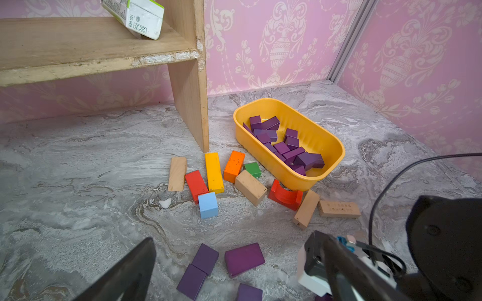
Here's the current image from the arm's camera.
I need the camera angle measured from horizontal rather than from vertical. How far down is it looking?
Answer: roughly 46°
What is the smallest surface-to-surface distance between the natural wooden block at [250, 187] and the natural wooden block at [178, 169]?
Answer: roughly 10.2 cm
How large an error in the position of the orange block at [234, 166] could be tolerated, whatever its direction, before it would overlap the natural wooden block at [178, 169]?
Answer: roughly 7.7 cm
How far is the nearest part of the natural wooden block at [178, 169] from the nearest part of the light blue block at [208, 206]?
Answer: roughly 5.2 cm
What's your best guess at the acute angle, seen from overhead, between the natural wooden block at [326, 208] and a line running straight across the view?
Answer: roughly 1°
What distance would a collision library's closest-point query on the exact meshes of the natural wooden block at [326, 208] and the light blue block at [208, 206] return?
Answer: roughly 19.3 cm
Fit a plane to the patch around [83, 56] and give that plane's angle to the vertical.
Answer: roughly 88°
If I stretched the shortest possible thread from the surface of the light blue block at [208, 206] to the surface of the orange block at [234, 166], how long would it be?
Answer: roughly 4.9 cm
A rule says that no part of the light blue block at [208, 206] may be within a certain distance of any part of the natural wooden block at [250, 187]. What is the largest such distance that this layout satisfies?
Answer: roughly 4.9 cm
